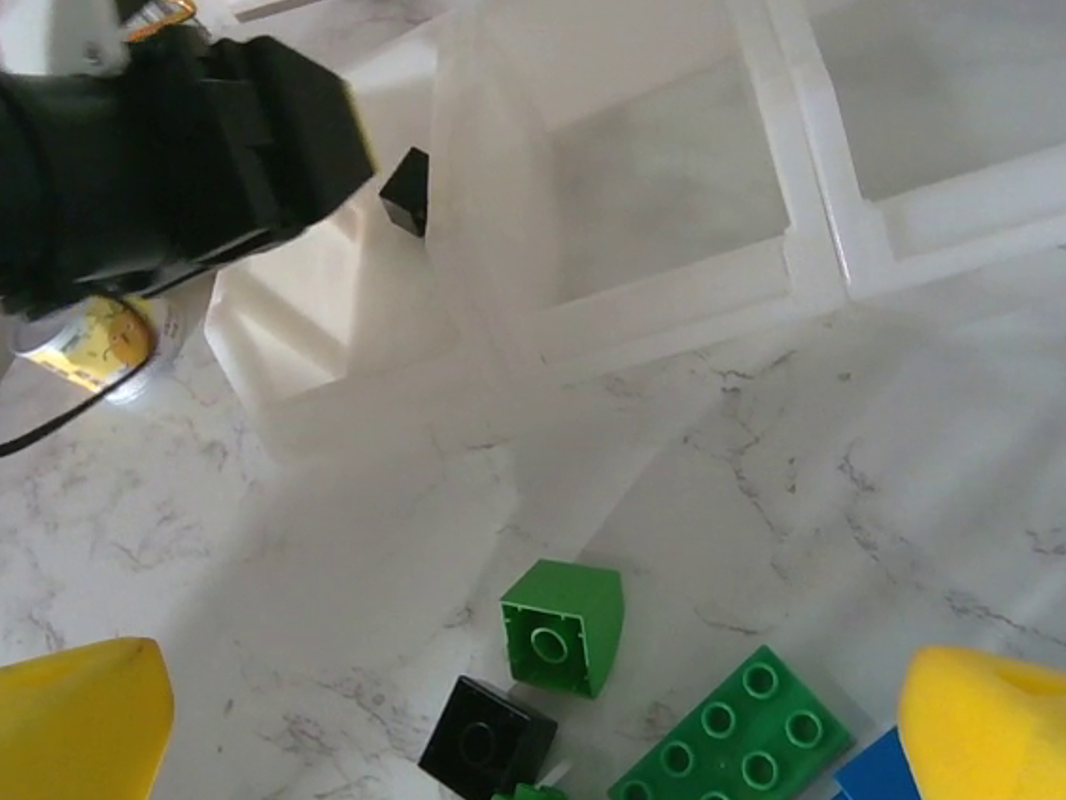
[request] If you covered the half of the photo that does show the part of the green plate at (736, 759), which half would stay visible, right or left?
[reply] Left
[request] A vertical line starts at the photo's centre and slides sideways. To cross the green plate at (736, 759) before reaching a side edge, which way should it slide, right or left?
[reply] Right
